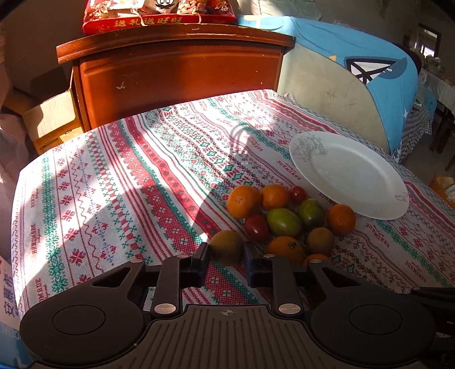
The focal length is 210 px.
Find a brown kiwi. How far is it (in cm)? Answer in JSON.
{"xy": [226, 246], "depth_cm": 14.7}
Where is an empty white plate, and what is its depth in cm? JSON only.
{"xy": [349, 174], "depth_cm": 26.8}
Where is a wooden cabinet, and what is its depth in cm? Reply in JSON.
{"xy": [176, 71], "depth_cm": 31.3}
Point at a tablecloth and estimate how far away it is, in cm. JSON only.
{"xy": [113, 184], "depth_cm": 21.7}
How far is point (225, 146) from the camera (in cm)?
28.9
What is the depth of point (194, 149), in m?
0.27
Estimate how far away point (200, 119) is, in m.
0.33
